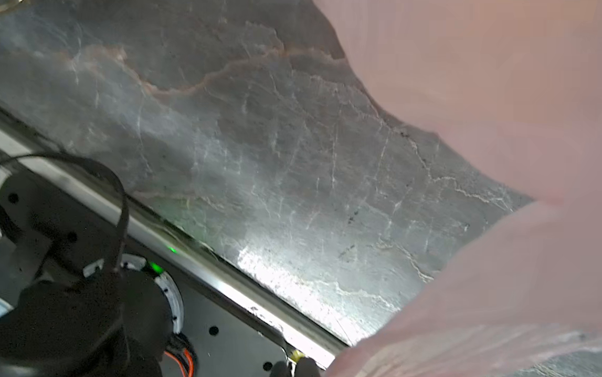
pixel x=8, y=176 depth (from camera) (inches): 8.1
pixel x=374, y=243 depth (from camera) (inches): 9.0
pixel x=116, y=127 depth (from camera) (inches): 8.5
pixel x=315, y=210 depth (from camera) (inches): 8.8
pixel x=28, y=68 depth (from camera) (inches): 8.3
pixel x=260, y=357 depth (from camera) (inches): 8.7
